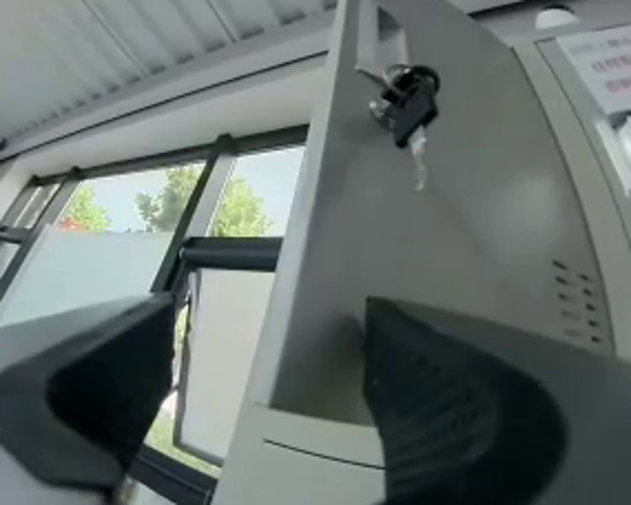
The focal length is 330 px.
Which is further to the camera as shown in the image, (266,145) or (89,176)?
(89,176)

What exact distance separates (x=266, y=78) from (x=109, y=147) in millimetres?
1383

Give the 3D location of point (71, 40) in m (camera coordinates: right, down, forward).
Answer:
(-1.550, -1.240, 1.469)

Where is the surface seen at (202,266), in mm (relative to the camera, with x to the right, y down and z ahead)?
(-472, 76, 1407)

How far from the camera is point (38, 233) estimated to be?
214.6 cm

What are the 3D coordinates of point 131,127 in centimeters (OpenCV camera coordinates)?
(-113.4, -71.6, 176.0)

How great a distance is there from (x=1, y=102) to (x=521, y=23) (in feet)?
13.185

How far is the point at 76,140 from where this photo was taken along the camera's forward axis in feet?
6.582

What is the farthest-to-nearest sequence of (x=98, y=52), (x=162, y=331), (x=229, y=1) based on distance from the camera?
(x=98, y=52) > (x=229, y=1) > (x=162, y=331)

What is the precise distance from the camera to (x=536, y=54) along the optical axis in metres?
0.338

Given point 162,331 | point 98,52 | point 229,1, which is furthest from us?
point 98,52

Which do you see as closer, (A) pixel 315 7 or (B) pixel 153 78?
(A) pixel 315 7

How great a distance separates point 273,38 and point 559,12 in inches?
50.05

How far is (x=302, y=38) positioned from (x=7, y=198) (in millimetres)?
3281

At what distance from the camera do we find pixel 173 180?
1849mm

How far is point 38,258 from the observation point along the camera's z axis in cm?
203.4

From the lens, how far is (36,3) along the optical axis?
1200 mm

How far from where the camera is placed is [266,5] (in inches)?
49.04

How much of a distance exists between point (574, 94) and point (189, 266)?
1400 millimetres

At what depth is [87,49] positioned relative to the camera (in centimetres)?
153.2

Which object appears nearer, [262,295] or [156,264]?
[262,295]

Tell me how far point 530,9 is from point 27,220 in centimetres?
386.6

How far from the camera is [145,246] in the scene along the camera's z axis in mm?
1635
